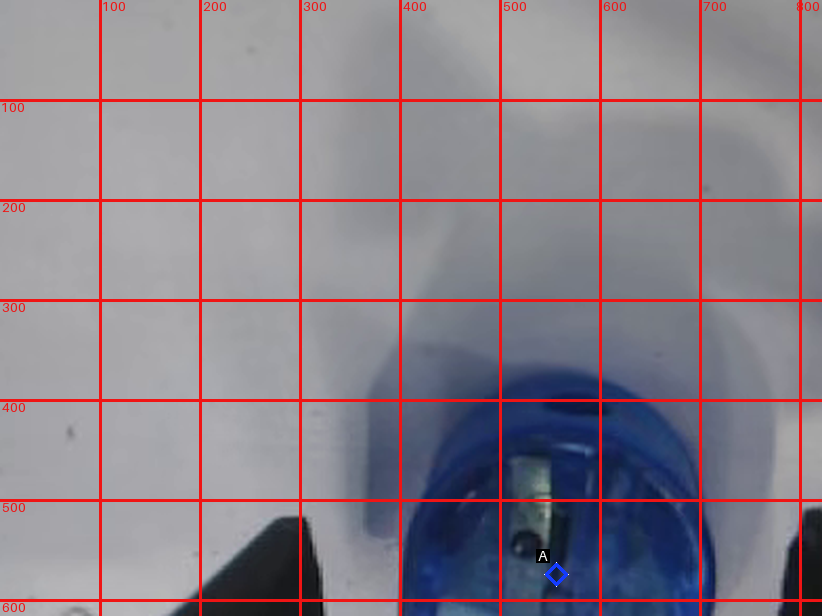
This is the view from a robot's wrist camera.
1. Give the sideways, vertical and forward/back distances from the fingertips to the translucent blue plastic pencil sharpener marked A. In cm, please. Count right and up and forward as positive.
+0.1, -0.3, -0.3
